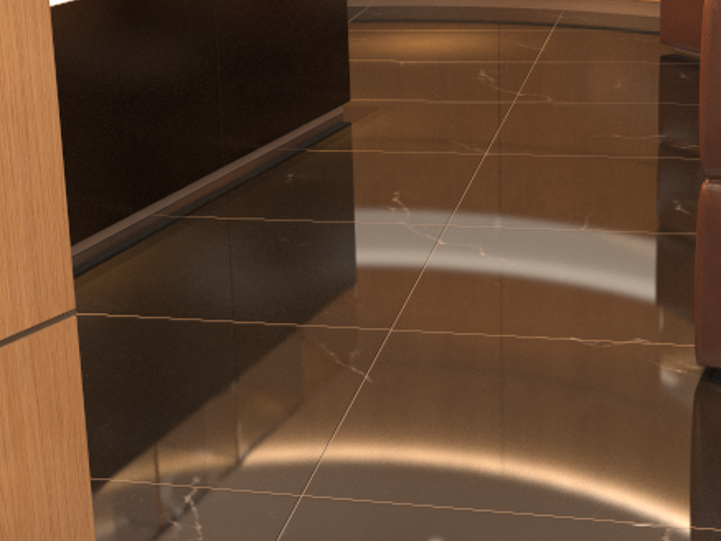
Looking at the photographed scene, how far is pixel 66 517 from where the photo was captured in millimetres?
1693

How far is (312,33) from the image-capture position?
20.8 ft

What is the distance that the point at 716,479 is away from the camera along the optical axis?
325cm

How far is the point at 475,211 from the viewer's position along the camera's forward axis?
5.22 m

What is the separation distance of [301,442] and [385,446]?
7.8 inches

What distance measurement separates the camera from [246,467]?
336cm

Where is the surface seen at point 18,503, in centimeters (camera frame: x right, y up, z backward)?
(-38, -26, -162)

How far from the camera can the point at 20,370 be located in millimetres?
1592

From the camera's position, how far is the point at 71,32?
4662 millimetres

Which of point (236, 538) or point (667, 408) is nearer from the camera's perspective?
point (236, 538)

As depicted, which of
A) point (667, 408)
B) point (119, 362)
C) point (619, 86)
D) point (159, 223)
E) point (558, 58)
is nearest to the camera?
point (667, 408)

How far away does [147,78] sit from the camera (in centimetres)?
512

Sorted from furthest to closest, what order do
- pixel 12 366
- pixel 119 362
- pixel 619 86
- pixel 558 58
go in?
pixel 558 58
pixel 619 86
pixel 119 362
pixel 12 366

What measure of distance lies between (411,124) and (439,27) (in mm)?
2644

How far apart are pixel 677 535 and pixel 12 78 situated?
196 cm

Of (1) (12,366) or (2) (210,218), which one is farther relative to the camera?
(2) (210,218)

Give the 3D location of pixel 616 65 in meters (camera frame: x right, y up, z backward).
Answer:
(1.34, 1.08, -7.68)

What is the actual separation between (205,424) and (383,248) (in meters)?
1.42

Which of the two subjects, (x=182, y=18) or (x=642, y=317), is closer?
(x=642, y=317)

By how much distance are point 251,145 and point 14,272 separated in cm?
439

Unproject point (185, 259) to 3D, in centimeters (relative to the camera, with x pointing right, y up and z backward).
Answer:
(-57, 4, -480)

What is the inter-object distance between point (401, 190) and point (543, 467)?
2324mm

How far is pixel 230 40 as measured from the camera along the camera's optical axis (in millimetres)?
5656
